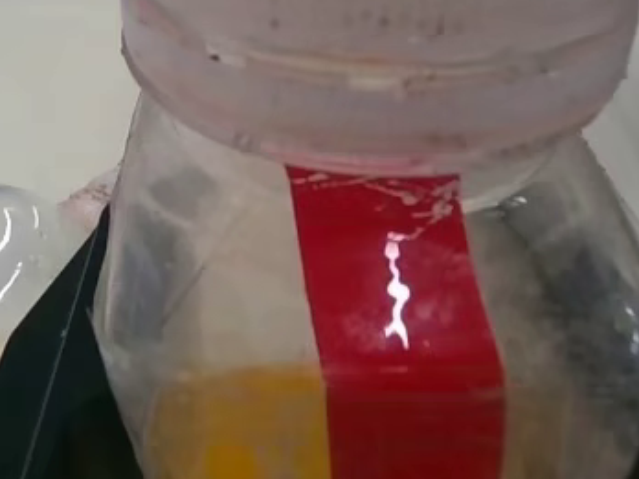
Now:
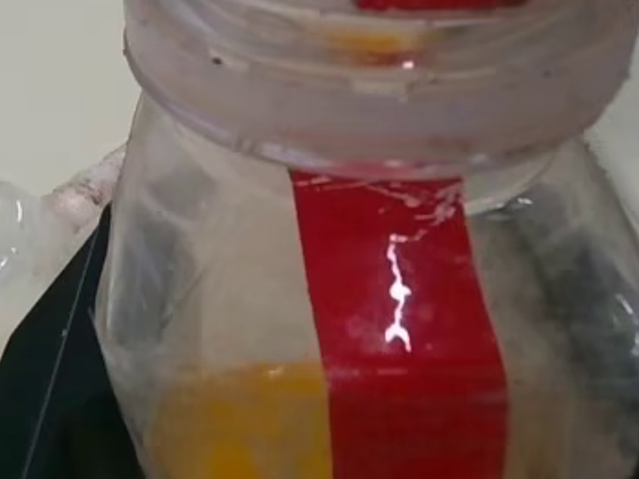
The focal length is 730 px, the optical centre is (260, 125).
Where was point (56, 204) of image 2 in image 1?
[72, 211]
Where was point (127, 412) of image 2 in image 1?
on the gripper
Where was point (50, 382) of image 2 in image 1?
on the gripper
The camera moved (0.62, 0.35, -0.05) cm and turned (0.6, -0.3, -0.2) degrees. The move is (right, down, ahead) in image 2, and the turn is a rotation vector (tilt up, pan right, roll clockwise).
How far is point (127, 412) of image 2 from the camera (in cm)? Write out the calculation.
In image 1: it moves with the camera, so can't triangulate
Depth by eye ≈ 6.1 cm
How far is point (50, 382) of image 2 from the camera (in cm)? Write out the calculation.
In image 1: it moves with the camera, so can't triangulate
Depth by eye ≈ 6.2 cm
